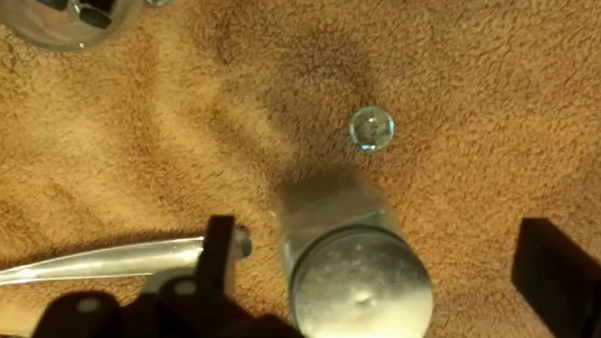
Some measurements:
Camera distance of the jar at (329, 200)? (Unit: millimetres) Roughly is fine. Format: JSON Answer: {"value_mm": 209}
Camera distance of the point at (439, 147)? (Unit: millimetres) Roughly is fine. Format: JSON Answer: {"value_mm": 265}
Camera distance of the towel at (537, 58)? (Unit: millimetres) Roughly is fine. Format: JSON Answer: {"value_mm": 261}
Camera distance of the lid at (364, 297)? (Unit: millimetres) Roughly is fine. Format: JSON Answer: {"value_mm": 163}
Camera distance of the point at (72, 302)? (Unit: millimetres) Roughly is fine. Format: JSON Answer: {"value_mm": 105}
